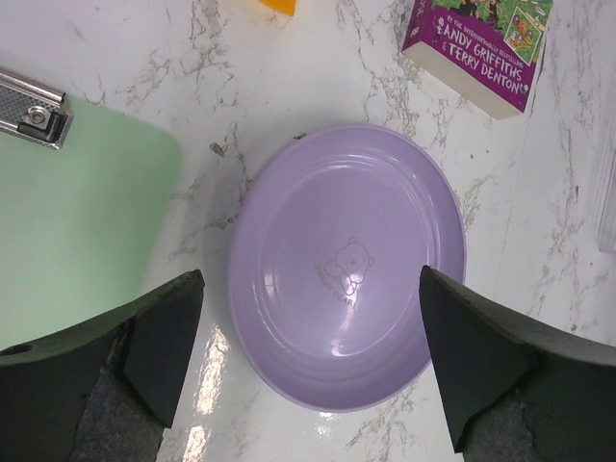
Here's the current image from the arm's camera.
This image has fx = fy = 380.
Q: From the camera's perspective, should a hand pushing the purple book sideways toward the gripper start on its left or right side?
A: Right
Q: Compared with panning right, does panning the camera left carry more or less chance of the purple book blocking the middle of the view?
A: Less
